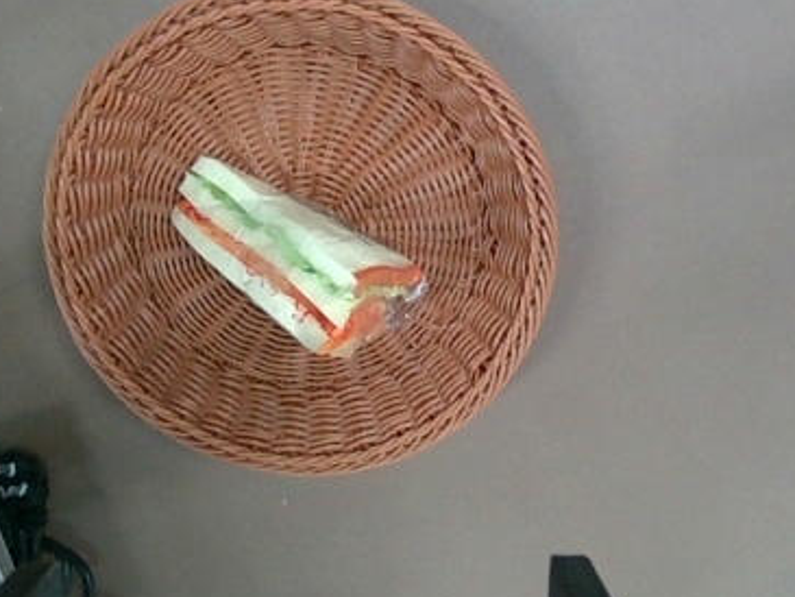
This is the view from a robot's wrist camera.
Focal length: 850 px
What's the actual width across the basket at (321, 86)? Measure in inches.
11.5
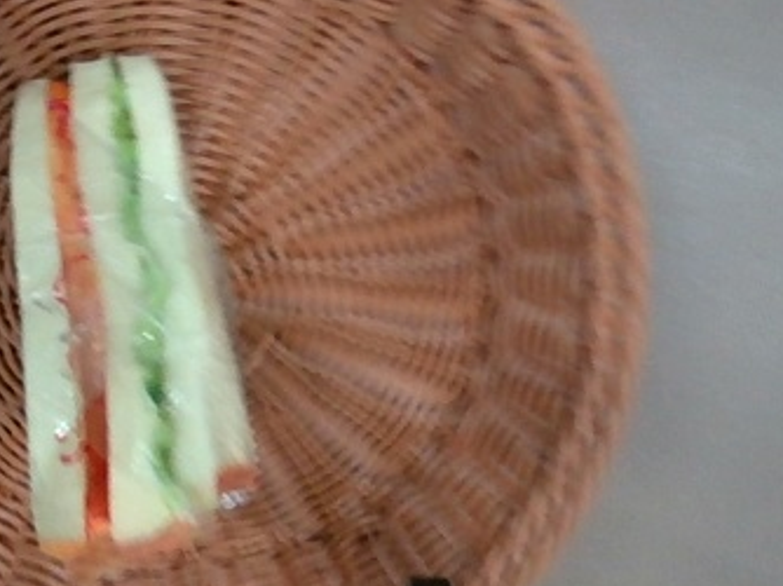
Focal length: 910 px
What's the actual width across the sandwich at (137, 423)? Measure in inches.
2.1
